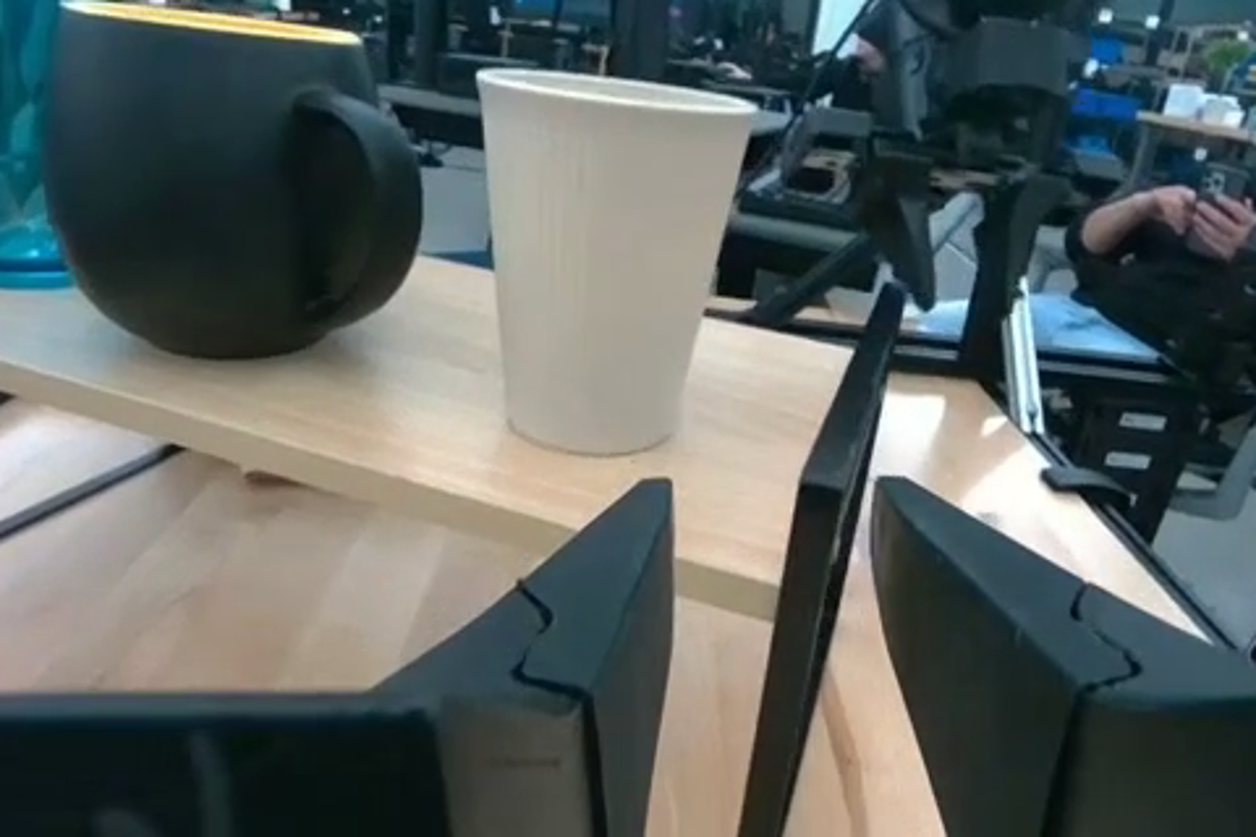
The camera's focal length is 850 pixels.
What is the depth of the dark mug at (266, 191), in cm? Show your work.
True span ≈ 10.9 cm
Edge pixels: (44, 167), (419, 208)
Span in the image = √((419 - 44)² + (208 - 167)²) = 377 px
Distance from the camera = focal length × true span / span in the image = 850 × 10.9 / 377 = 24.6 cm
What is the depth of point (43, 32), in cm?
29.9
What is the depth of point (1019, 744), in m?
0.07
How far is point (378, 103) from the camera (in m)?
0.28
